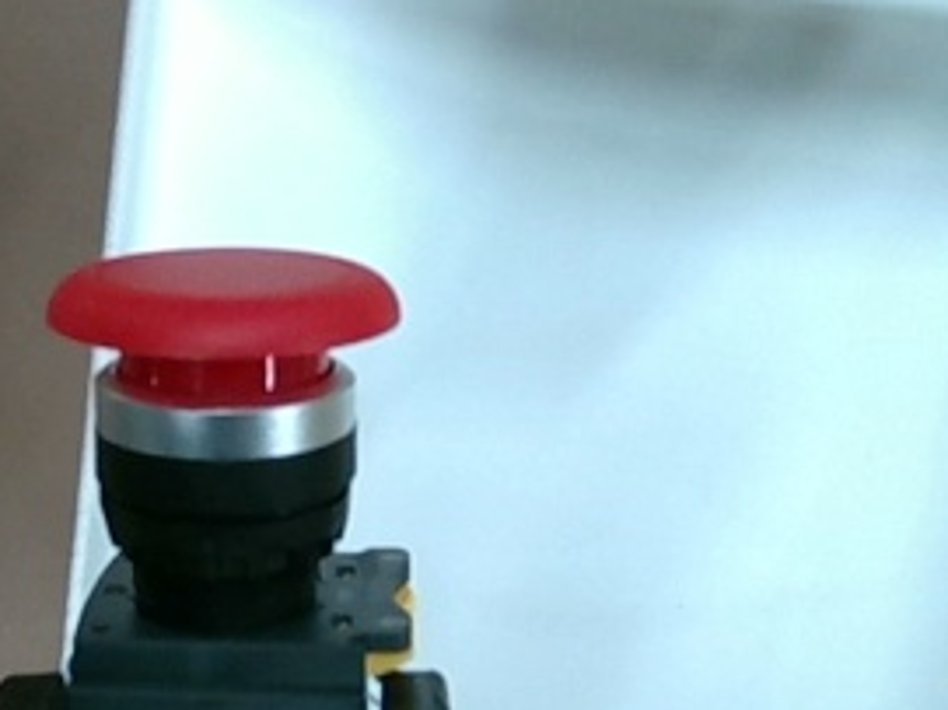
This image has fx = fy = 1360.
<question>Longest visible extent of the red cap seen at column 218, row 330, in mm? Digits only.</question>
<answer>36</answer>
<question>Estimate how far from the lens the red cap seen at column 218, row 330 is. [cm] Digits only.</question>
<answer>14.2</answer>
